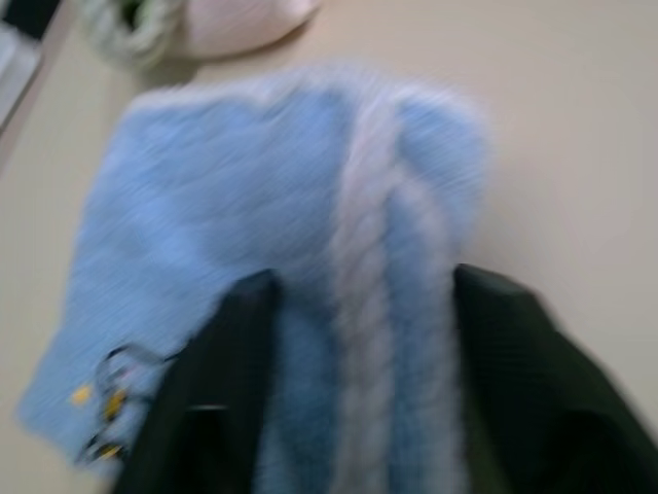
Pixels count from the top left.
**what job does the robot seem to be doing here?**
it looks like it's handling or folding a piece of cloth on a table.

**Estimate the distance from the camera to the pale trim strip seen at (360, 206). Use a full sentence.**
The distance from the camera to the pale trim strip seen at (360, 206) is 8.2 centimeters.

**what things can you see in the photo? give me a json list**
["light blue cloth with pale trim", "black gripper fingers", "pale pink and white object with a knit-looking edge", "beige tabletop", "white and black object at the left edge"]

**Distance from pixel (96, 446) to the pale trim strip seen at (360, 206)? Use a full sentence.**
The distance separating the pale trim strip seen at (360, 206) and pixel (96, 446) is roughly 9.8 centimeters.

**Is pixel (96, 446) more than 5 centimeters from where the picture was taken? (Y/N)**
Y

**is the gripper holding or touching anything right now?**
its dark fingers are open over a light blue cloth, but the photo is too blurry to tell if they're touching it.

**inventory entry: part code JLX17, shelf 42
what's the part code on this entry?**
the part code is JLX17.

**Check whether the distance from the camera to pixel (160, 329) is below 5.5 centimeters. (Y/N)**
N

